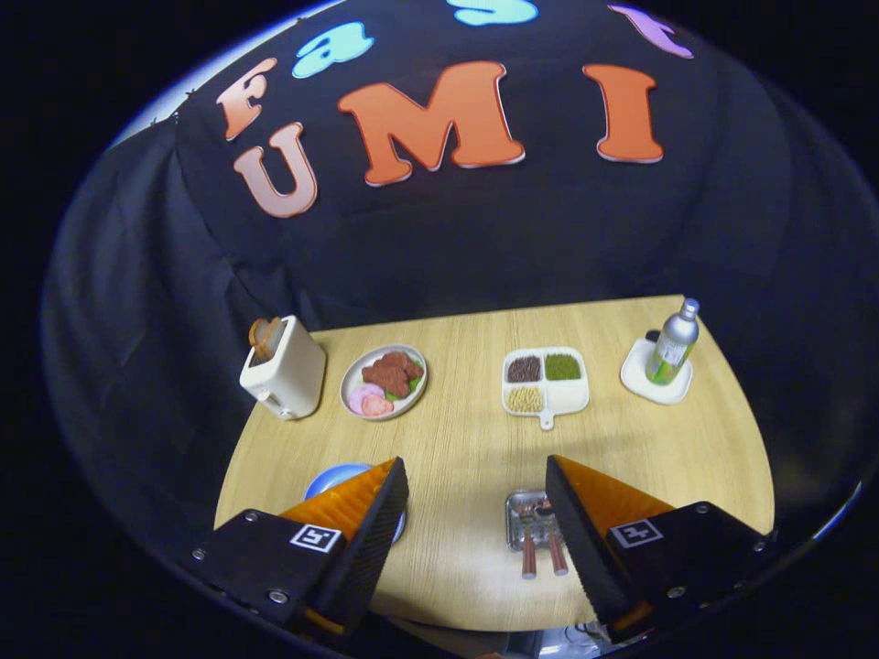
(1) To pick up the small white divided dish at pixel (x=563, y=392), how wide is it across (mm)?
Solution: ~158 millimetres
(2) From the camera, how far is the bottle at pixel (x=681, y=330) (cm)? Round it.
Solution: ~37 centimetres
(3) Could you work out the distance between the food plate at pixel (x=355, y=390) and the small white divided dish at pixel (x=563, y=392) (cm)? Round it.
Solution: ~42 centimetres
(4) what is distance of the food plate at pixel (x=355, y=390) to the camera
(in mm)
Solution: ~598 millimetres
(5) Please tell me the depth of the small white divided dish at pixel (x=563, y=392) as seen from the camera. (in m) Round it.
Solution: ~0.51 metres
